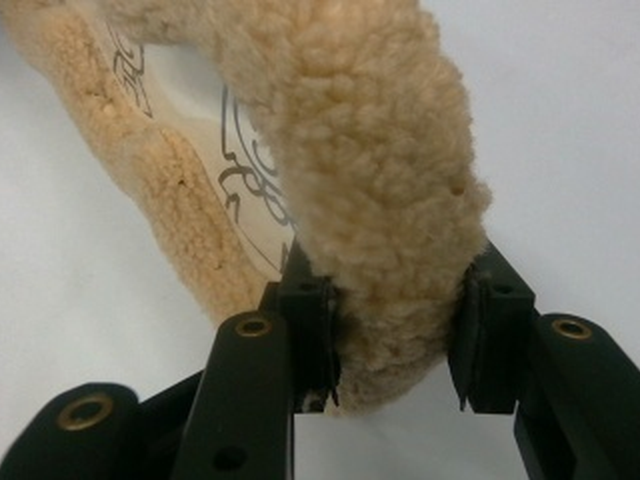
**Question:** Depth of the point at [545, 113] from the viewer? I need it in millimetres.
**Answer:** About 217 mm.

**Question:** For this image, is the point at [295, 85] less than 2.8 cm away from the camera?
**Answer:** no

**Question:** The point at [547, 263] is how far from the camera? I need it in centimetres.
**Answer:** Its depth is about 17.9 cm.

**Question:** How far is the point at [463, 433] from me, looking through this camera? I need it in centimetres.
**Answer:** I'd estimate 14.9 cm.

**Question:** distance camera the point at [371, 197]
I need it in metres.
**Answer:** The depth is 0.074 m.

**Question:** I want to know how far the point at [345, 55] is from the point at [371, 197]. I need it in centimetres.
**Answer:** Roughly 2.3 cm.

